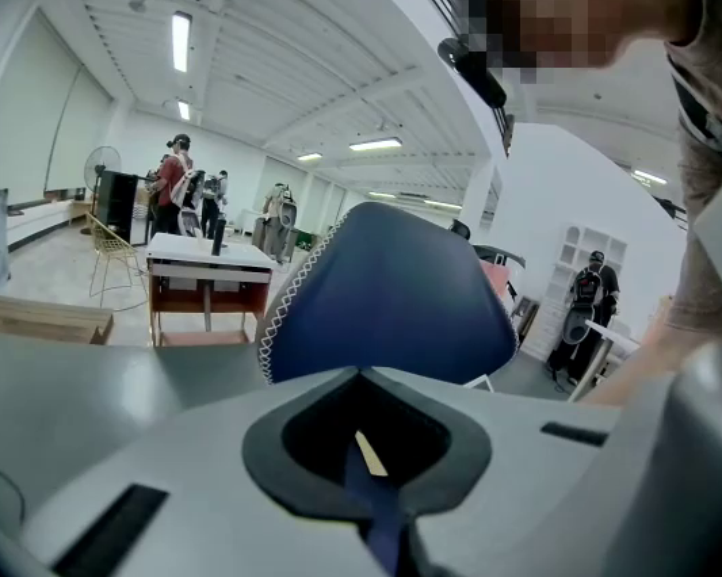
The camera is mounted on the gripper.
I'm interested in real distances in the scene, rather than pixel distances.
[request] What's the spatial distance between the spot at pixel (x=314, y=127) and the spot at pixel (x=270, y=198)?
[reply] Around 1.80m
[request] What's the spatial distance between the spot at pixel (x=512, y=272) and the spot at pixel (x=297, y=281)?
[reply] Around 2.45m
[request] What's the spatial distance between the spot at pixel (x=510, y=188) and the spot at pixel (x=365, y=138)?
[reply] Around 2.97m
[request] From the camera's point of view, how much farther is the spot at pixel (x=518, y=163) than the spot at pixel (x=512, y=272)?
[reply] Around 0.80m
